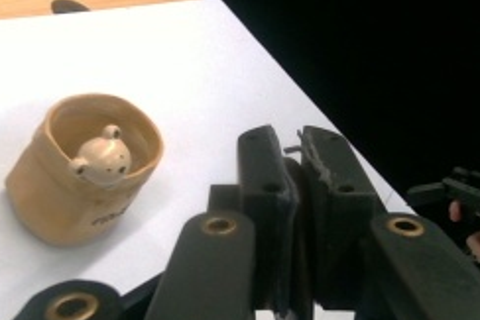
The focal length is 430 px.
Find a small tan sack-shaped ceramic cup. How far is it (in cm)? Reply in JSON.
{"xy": [87, 161], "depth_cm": 22.7}
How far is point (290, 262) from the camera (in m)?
0.095
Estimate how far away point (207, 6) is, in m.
0.595
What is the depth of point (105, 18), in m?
0.452
